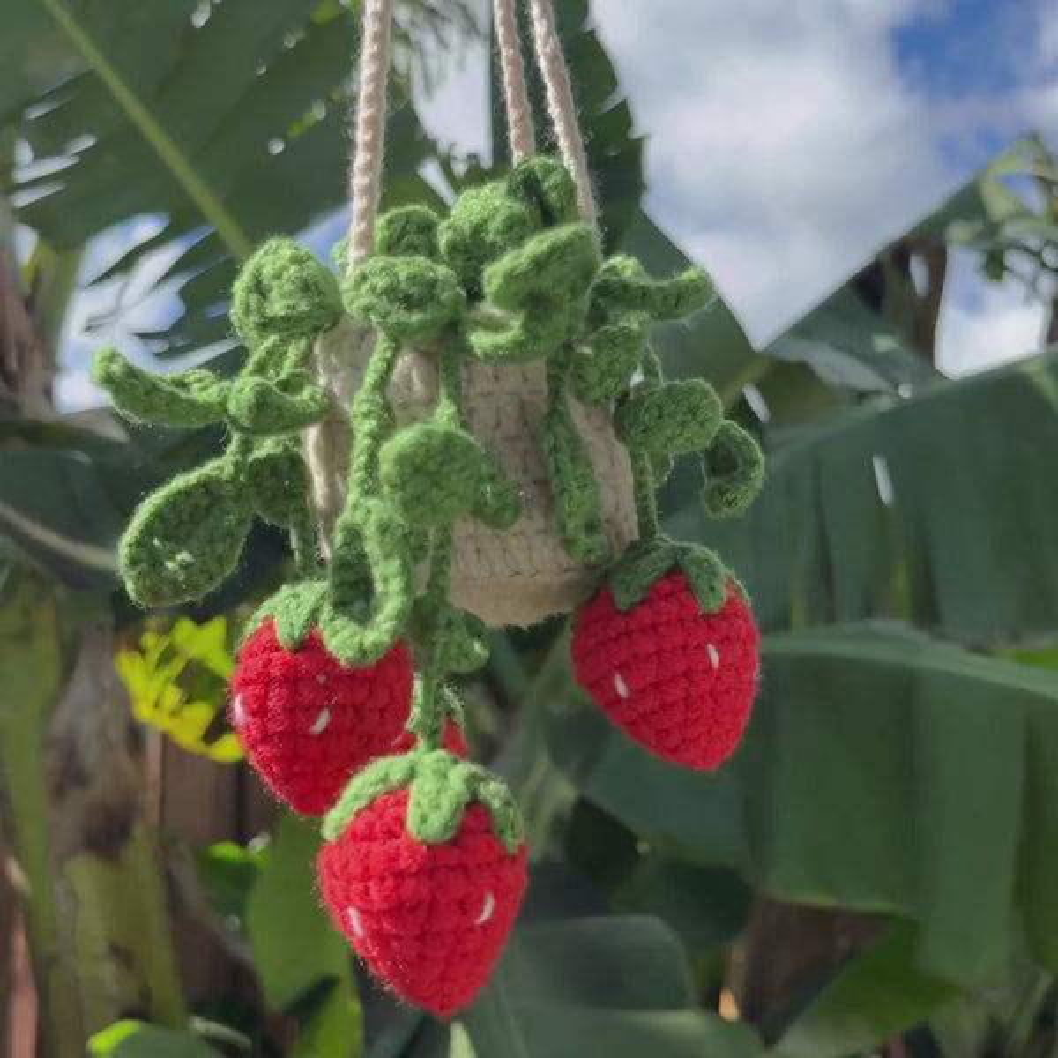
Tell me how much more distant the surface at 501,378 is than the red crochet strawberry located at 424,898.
around 2.5 inches
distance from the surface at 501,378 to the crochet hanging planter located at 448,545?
around 1.9 inches
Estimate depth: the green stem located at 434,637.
around 16.3 inches
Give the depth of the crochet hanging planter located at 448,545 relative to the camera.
around 16.3 inches
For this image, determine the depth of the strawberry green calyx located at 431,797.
around 15.0 inches
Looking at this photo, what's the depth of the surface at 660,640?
around 16.6 inches
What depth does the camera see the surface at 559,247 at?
around 15.7 inches
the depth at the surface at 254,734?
around 16.8 inches
